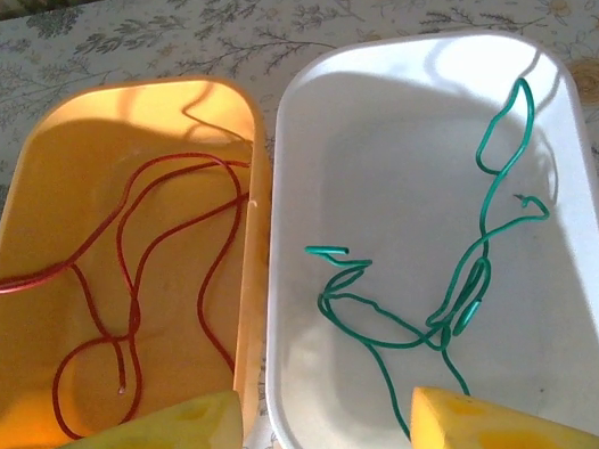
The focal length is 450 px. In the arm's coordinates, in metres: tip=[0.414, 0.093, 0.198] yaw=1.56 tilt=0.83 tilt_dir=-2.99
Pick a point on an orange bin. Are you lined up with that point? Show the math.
Orange bin: at (33, 347)
Spot straight below the gripper: (380, 414)
Offset right in the image ~ -0.213 m
Offset up in the image ~ 0.043 m
Image right, in the arm's axes = (cos(yaw), sin(yaw)) = (cos(1.56), sin(1.56)) = (0.011, 1.000)
Image up, in the arm's axes = (-sin(yaw), cos(yaw)) = (-1.000, 0.011)
Move = offset right * image right + offset up * image up = -0.213 * (0.011, 1.000) + 0.043 * (-1.000, 0.011) = (-0.045, -0.213) m
Goal = tip + move = (0.414, 0.093) + (-0.045, -0.213) = (0.369, -0.120) m
Length of the move = sqrt((-0.045)**2 + (-0.213)**2) = 0.218 m
Lined up (within 0.02 m)? 0.218 >= 0.02, so no
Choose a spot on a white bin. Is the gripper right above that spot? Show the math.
White bin: at (591, 311)
Spot straight below the gripper: (380, 414)
Offset right in the image ~ 0.108 m
Offset up in the image ~ 0.044 m
Image right, in the arm's axes = (cos(yaw), sin(yaw)) = (cos(1.56), sin(1.56)) = (0.011, 1.000)
Image up, in the arm's axes = (-sin(yaw), cos(yaw)) = (-1.000, 0.011)
Move = offset right * image right + offset up * image up = 0.108 * (0.011, 1.000) + 0.044 * (-1.000, 0.011) = (-0.043, 0.108) m
Goal = tip + move = (0.414, 0.093) + (-0.043, 0.108) = (0.371, 0.201) m
Length of the move = sqrt((-0.043)**2 + 0.108**2) = 0.116 m
Lined up (within 0.02 m)? 0.116 >= 0.02, so no
